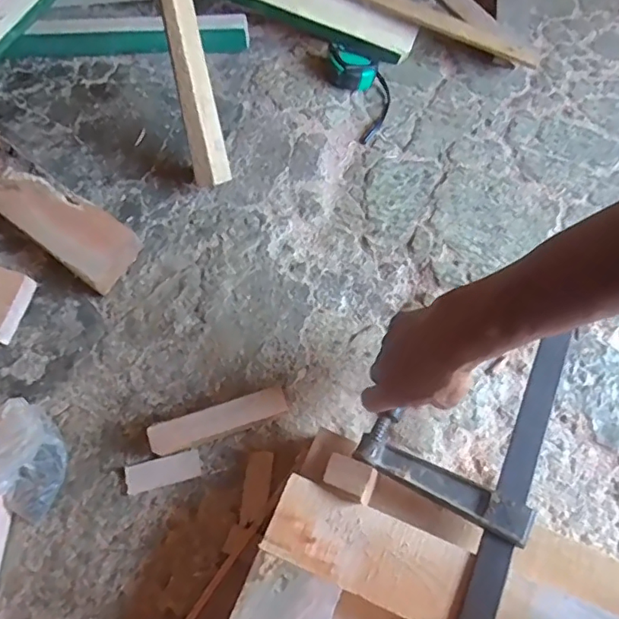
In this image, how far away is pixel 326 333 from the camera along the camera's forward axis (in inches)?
25.50

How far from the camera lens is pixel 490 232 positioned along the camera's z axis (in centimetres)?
69.7

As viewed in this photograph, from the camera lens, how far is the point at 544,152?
29.61 inches

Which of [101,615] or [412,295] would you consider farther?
[412,295]

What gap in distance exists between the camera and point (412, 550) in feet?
1.55

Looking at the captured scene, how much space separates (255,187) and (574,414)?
479mm

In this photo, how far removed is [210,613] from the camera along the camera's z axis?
1.709 ft

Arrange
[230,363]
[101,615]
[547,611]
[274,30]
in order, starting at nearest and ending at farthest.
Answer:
[547,611] < [101,615] < [230,363] < [274,30]

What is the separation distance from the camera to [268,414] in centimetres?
58.8

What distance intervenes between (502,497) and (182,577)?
0.32 meters

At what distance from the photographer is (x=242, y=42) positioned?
2.654 ft

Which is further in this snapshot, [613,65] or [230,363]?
[613,65]

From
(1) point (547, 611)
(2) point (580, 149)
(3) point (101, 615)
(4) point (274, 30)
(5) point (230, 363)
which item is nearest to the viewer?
(1) point (547, 611)

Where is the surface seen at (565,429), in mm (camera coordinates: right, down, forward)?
(288, 135, 613)

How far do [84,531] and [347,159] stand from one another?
21.99 inches

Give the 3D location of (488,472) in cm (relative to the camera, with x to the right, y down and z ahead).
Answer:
(19.6, 17.9, 59.7)

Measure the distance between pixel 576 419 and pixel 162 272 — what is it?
1.694 ft

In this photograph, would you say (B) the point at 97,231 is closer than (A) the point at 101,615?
No

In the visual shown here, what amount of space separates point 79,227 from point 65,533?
1.142ft

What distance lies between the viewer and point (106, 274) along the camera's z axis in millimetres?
644

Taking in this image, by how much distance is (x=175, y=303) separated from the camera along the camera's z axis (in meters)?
0.66

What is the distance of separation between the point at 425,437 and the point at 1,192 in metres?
0.60

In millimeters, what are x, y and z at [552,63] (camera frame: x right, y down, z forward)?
(364, -368, 815)
